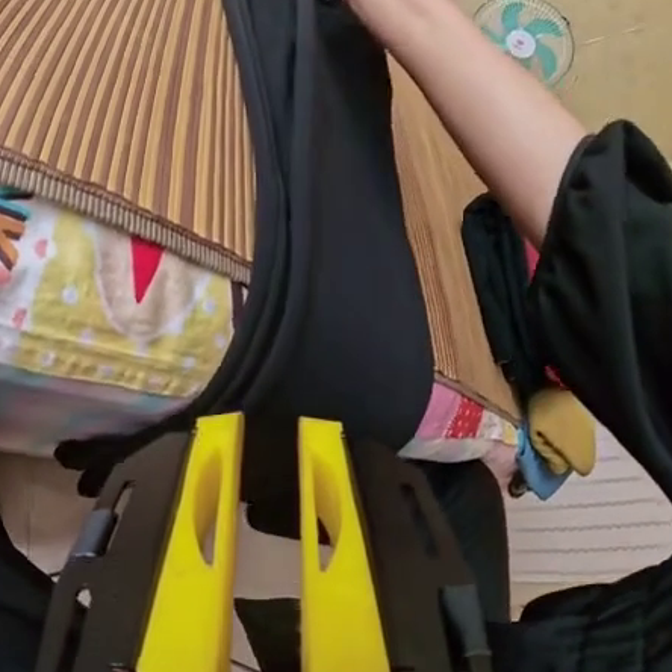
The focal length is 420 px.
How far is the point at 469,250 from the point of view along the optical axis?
673 millimetres

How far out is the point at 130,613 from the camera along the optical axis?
5.7 centimetres

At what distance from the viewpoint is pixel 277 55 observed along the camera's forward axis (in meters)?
0.308

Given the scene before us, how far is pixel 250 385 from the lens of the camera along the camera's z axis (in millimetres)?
233

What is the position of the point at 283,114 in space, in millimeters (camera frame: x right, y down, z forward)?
(-32, -156, 281)

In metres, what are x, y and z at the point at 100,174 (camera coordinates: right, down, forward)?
(-0.098, -0.075, 0.163)

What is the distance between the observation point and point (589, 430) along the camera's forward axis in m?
0.794

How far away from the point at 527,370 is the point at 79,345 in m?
0.707

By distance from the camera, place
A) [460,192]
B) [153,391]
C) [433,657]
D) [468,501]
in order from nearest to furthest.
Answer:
[433,657], [153,391], [468,501], [460,192]

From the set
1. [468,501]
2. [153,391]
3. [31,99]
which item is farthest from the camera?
[468,501]

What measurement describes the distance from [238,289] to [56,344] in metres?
0.098

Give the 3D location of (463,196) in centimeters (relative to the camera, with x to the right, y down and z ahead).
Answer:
(23.8, -26.3, 77.0)

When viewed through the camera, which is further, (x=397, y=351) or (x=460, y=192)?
(x=460, y=192)

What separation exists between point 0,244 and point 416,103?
0.756 m

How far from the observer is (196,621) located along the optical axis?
58mm

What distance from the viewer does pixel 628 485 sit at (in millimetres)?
1867

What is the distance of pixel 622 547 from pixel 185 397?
8.255ft

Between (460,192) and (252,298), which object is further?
(460,192)

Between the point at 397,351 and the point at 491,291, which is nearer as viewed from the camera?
the point at 397,351

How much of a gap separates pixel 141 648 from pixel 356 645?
3.6 centimetres

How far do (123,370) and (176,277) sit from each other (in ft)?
0.165

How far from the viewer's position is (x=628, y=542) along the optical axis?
180.5cm

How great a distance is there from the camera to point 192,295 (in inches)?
7.89
